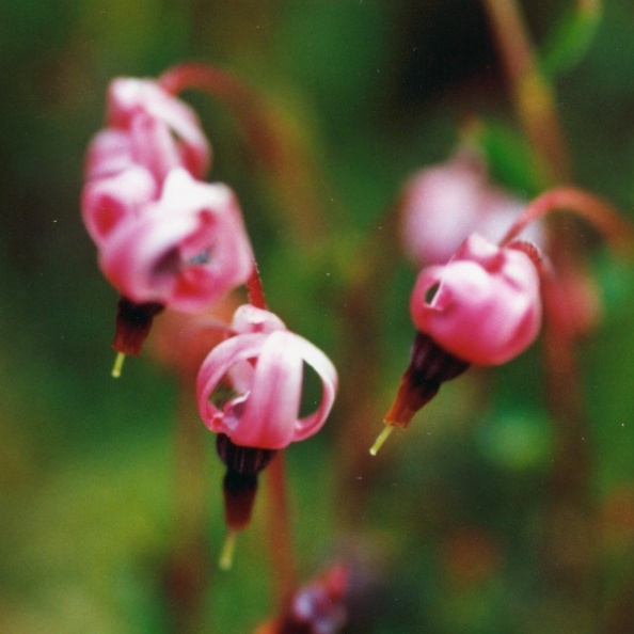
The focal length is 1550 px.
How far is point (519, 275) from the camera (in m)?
0.074
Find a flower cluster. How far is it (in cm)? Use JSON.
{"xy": [193, 276], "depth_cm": 7.8}
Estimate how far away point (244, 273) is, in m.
0.076
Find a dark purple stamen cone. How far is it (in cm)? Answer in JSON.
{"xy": [423, 379], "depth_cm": 7.6}
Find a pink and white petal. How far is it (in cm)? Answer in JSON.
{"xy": [272, 395], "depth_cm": 7.3}
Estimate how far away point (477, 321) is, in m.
0.074
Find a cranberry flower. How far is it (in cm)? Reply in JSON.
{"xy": [466, 319], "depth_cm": 7.4}
